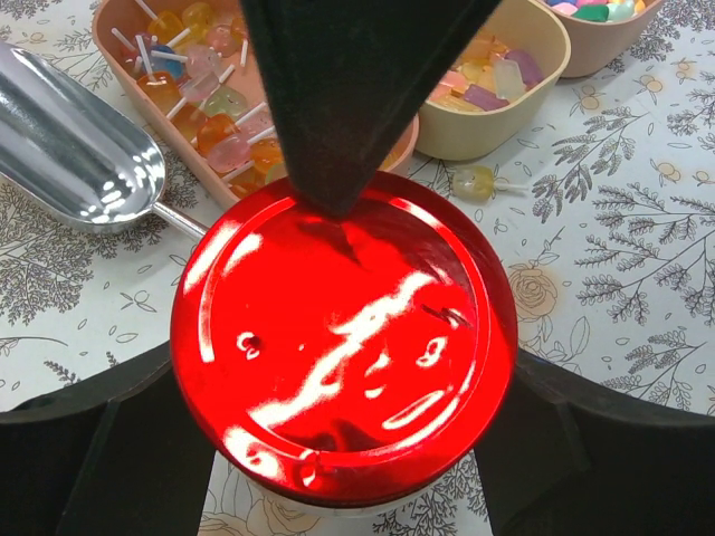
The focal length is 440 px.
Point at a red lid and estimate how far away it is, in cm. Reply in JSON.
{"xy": [343, 348], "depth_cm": 7.6}
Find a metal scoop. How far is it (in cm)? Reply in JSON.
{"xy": [78, 156], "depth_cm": 21.3}
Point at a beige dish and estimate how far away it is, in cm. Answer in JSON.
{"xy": [450, 134], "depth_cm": 22.2}
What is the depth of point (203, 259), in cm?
8.2
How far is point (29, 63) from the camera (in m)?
0.200
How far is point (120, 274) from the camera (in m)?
0.220
